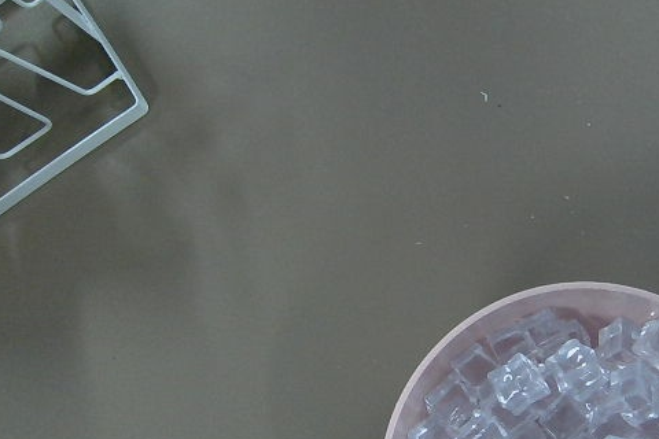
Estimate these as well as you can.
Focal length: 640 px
Is the ice located at (518,384) more than 4 cm in width? Answer: No.
how far away is the ice located at (518,384) from the camera in this shot Answer: Approximately 33.8 cm.
